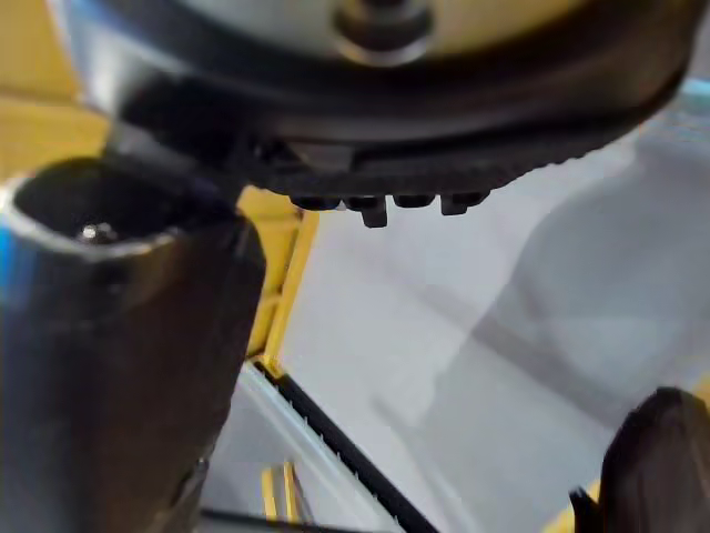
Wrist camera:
how far is the spot at (214,209) from the spot at (119,446) in real life
[millimetres] Roughly is fine. Use a full sentence.
=> The direct distance between the spot at (119,446) and the spot at (214,209) works out to 40 millimeters.
How far into the scene is the spot at (180,496), counting from the camera? [millimetres] Roughly is fine. Use a full sentence.
=> The depth of the spot at (180,496) is 69 millimeters.
Depth estimate for the spot at (160,251), please. [millimetres] Roughly is fine. Use a full sentence.
=> The estimated depth of the spot at (160,251) from the camera is 45 millimeters.
Say the depth of the spot at (214,209). [millimetres] Roughly is fine. Use a full sentence.
=> The distance from the camera to the spot at (214,209) is 53 millimeters.
Find the distance between the spot at (160,251) and the spot at (180,496). [millimetres] Roughly is fine. Reply in plain English.
=> Straight-line distance, the spot at (160,251) to the spot at (180,496): 55 millimeters.
Say the depth of the spot at (119,446). [millimetres] Roughly is fine. Use a full sentence.
=> By my estimate, the spot at (119,446) is 52 millimeters from the camera.
How far is the spot at (160,509) located from the spot at (156,491)? [millimetres] Roughly is fine. Use a full sentence.
=> Taking depth into account, the spot at (160,509) and the spot at (156,491) are 7 millimeters apart.
